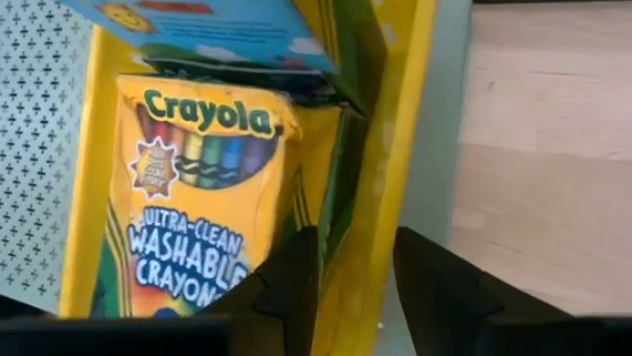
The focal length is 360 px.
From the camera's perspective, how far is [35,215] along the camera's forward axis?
23.6cm

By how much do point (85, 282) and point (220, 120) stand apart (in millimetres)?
84

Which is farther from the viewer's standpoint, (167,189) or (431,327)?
(167,189)

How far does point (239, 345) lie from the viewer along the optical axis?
1.46 inches

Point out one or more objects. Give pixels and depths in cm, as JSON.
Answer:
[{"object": "crayon box", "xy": [195, 194], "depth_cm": 11.6}]

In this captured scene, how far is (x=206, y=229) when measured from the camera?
11.5cm

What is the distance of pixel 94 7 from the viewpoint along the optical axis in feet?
0.318

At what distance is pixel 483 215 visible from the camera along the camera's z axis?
25.2cm

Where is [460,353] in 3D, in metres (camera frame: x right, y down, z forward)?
(0.026, 0.032, 0.064)

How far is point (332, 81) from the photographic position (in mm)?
114

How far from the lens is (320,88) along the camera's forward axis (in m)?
0.120

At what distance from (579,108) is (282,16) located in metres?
0.232

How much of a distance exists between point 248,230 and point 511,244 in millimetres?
209

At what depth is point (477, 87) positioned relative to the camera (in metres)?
0.254

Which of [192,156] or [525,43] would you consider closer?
[192,156]

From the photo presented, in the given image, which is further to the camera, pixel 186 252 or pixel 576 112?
pixel 576 112

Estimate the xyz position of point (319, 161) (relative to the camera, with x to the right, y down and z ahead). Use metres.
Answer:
(0.001, -0.005, 0.117)

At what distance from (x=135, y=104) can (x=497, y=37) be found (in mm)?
239
